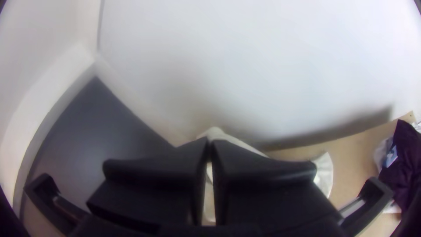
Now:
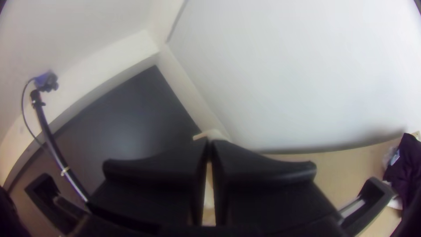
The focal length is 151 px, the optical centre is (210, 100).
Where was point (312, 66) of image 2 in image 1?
[263, 46]
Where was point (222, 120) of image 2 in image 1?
[173, 122]
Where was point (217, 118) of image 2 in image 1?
[168, 121]
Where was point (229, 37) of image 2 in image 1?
[150, 30]
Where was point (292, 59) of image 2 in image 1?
[233, 41]
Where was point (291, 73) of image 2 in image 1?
[236, 61]
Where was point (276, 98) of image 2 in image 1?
[223, 93]
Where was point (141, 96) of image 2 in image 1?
[90, 114]
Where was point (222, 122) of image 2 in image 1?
[175, 124]
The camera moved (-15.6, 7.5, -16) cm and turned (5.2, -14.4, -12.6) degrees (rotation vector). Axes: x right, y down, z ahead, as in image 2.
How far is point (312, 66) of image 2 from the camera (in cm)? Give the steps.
Same point in image 1: (263, 46)
Lens distortion: too large to triangulate
Estimated depth ~ 57.3 cm
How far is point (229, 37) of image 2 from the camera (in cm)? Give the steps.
Same point in image 1: (150, 30)
Lens distortion: too large to triangulate
Estimated depth ~ 84.6 cm
